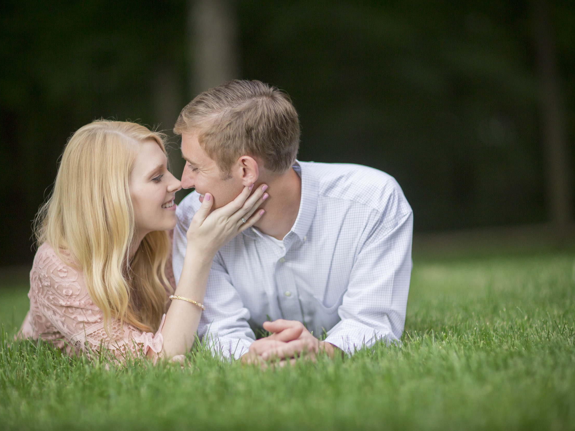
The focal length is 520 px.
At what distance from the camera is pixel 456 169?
18255 mm

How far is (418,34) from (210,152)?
10699 mm

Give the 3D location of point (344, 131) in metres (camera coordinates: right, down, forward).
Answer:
(1.63, -2.41, 15.03)

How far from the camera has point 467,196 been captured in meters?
18.4

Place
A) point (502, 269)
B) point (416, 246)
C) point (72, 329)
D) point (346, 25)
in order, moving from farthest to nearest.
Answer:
point (416, 246), point (346, 25), point (502, 269), point (72, 329)

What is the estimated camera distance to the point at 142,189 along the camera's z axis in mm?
3094

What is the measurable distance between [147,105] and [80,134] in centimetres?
1049

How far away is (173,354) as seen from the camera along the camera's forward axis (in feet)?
9.11

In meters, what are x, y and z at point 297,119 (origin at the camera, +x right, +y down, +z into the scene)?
(0.06, -0.60, 3.24)

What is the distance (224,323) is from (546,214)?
57.9 ft

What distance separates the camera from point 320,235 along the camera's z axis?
311 centimetres

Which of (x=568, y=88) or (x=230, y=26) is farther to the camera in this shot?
(x=568, y=88)

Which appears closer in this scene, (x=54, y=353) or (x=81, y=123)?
(x=54, y=353)

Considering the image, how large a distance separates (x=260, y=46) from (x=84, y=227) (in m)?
10.5

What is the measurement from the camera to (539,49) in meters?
10.3

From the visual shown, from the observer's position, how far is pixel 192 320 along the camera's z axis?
2.89 meters

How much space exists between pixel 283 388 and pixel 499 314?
7.35 feet

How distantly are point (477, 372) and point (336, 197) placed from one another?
139 cm

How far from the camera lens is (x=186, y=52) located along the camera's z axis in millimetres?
10523

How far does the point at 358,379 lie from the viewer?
203cm

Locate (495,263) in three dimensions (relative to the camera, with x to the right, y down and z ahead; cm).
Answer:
(303, 70, 758)

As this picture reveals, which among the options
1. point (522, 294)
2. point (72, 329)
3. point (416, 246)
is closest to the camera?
point (72, 329)

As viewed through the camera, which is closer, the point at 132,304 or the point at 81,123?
the point at 132,304
